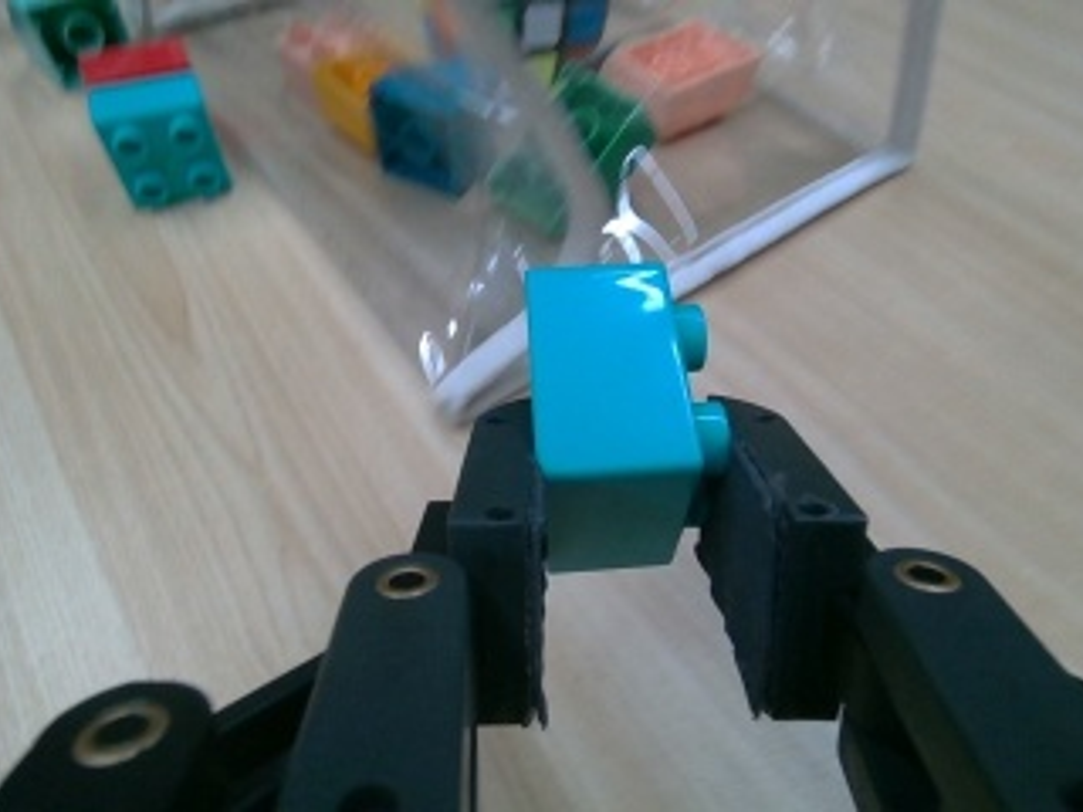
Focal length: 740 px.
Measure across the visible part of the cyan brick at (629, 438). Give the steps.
True size: about 4.2 cm
Edges: (619, 267), (637, 567)
Size in pixels = sqrt((637 - 619)^2 + (567 - 267)^2) = 301 px
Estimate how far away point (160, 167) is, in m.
0.23
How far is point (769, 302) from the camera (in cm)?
22.5
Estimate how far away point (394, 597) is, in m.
0.07
